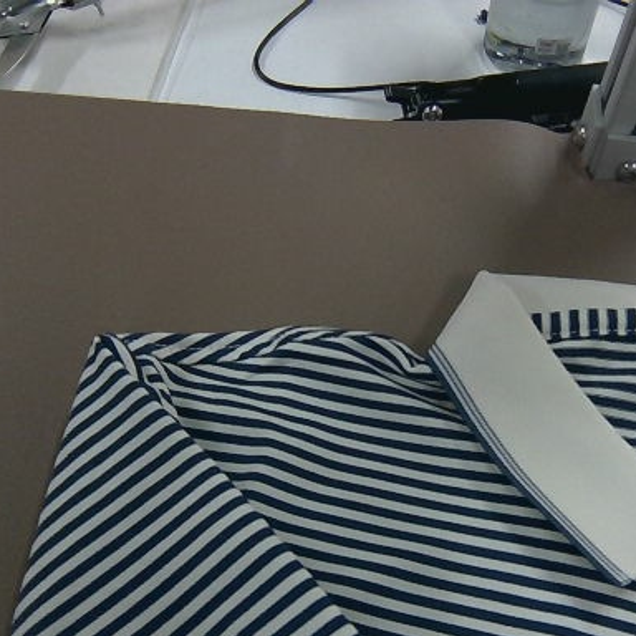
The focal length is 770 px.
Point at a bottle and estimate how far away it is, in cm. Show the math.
Location: (532, 33)
Edges: (486, 33), (588, 33)
Size in the image = 588 - 486 = 102 px
True size ≈ 6.9 cm
Distance = focal length × true size / size in the image = 770 × 6.9 / 102 = 52.1 cm
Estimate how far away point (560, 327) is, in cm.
26.8
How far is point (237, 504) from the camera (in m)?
0.211
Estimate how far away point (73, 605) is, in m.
0.209
